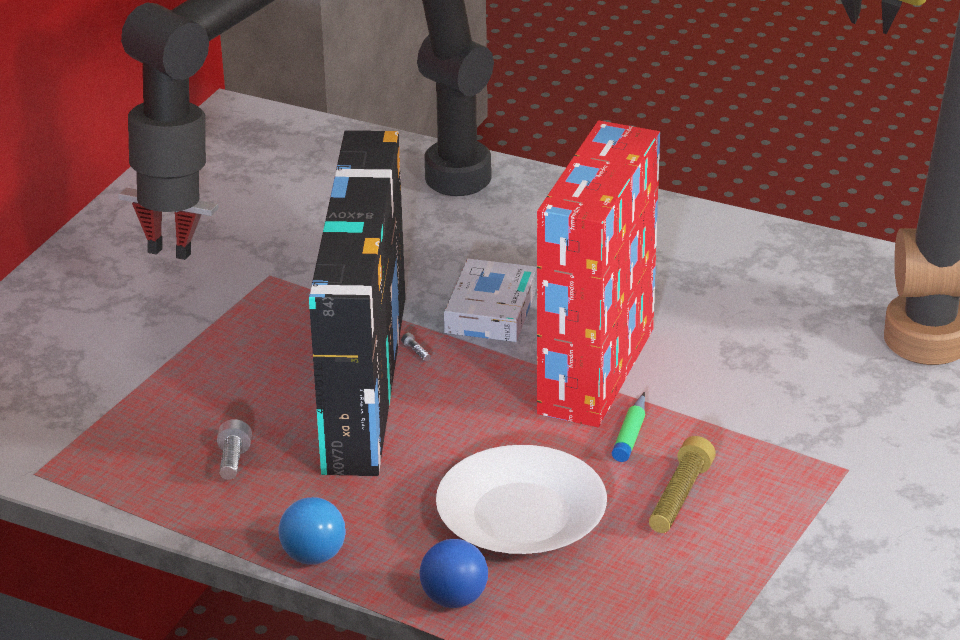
Estimate the distance from the camera to the bolt at (415, 346). Round it. Answer in a sentence.
From the lens, the bolt at (415, 346) is about 2.2 m away.

Let me check the distance from the box at (596, 272) to the plate at (521, 499). Round it. Answer in a sentence.
The real-world distance between the box at (596, 272) and the plate at (521, 499) is approximately 0.2 m.

Would you say the box at (596, 272) lies more than 4.6 m from where the camera is? (Y/N)
N

From the camera, how far is the plate at (521, 499)? Round it. Answer in a sentence.
The plate at (521, 499) appears at a camera distance of 2.0 m.

Distance, the point at (136, 38) to the bolt at (415, 346)? Round it. Answer in a sentence.
The direct distance between the point at (136, 38) and the bolt at (415, 346) works out to 0.4 m.

how far away is the point at (892, 236) from the point at (661, 173)
Round it. Answer in a sentence.
The estimated distance from the point at (892, 236) to the point at (661, 173) is 0.4 m.

How far from the camera would you say the point at (543, 441) is? Round it. Answer in a sentence.
Measured from the camera, the point at (543, 441) is 2.1 m away.

what depth is the point at (765, 272) at
Round it. Answer in a sentence.
In this image, the depth of the point at (765, 272) is roughly 2.3 m.

